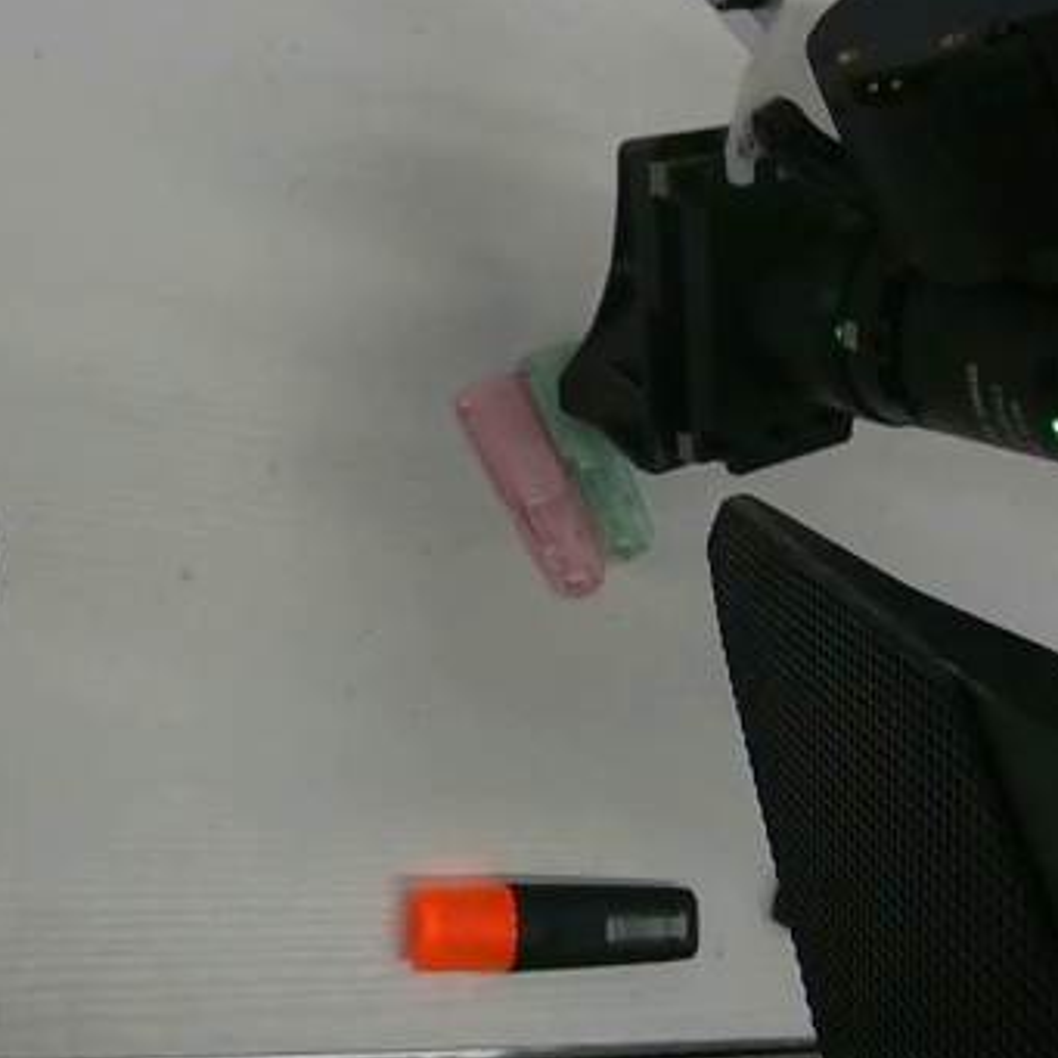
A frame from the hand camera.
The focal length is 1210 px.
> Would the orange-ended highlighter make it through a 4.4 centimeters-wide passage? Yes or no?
yes
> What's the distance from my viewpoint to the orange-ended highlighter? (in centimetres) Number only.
38.6
